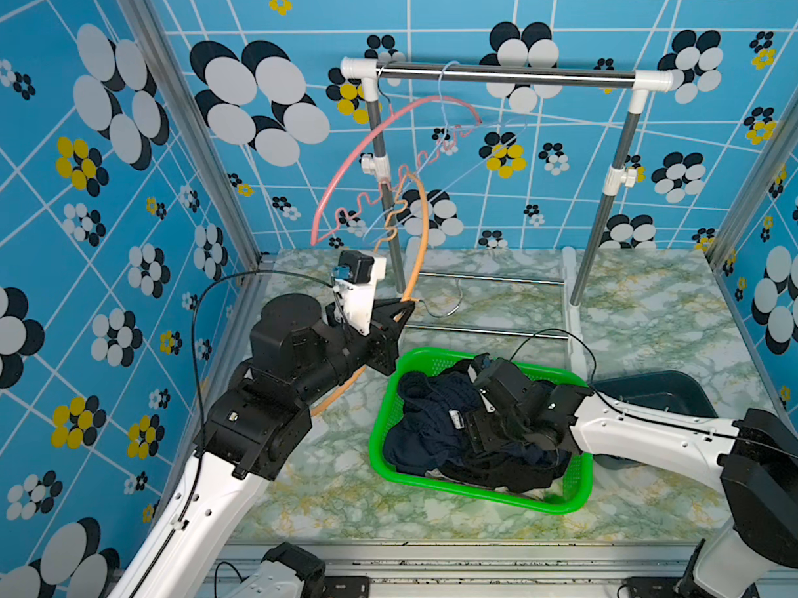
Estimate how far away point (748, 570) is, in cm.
55.1
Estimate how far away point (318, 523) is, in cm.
83.2
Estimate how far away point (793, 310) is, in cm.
99.6
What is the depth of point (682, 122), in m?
0.97
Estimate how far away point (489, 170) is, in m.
1.09
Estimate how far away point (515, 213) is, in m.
1.18
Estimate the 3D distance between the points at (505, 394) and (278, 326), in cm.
33.2
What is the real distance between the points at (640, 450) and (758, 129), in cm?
81.0
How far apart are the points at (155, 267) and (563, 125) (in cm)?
83.4
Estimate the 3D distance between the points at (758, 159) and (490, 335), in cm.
69.1
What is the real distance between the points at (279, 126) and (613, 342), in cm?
84.8
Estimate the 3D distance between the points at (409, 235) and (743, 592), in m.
0.94
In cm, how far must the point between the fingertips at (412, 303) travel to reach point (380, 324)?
10.0
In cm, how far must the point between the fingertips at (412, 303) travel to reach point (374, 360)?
10.3
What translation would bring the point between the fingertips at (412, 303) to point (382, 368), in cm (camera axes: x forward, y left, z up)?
-7.1, 2.9, -7.7
